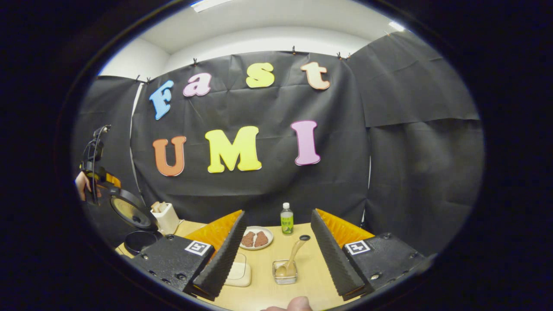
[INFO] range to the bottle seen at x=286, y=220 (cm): 59.1
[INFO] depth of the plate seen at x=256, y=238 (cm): 57.5
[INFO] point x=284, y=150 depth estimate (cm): 83.7
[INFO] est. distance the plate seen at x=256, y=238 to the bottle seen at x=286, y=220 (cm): 18.8
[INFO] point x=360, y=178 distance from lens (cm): 82.9
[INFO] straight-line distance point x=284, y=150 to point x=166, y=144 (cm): 81.7
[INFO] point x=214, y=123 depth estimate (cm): 80.6
